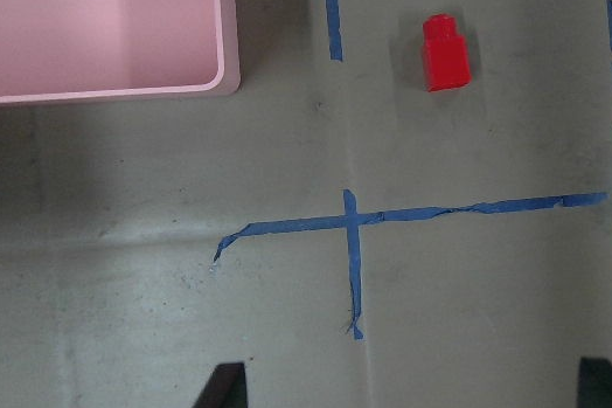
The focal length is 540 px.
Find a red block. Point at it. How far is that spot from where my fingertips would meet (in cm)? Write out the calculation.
Where the fingertips would meet: at (409, 372), depth ~ 16.0 cm
Red block: at (444, 55), depth ~ 42.6 cm
Ahead = object depth - fingertip depth = 42.6 - 16.0 = 26.6 cm
Right of the fingertips ~ 4.7 cm
Down from the fingertips ~ -15.2 cm
Total distance = sqrt(ahead**2 + right**2 + down**2) = sqrt(26.6**2 + 4.7**2 + (-15.2)**2) = 31.0 cm
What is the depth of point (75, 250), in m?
0.451
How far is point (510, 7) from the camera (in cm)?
45.9
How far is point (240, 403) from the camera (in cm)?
14.0
